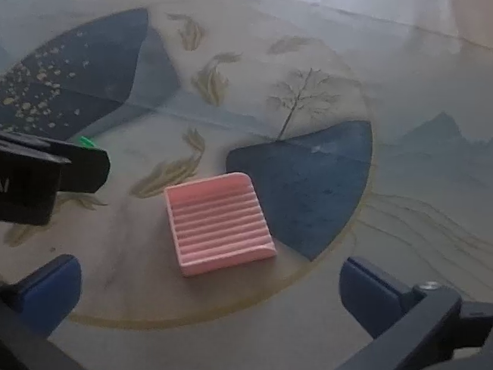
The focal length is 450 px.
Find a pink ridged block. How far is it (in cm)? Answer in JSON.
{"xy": [217, 220], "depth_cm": 19.4}
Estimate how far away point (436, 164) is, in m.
0.216
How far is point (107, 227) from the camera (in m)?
0.203
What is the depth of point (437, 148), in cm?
22.3
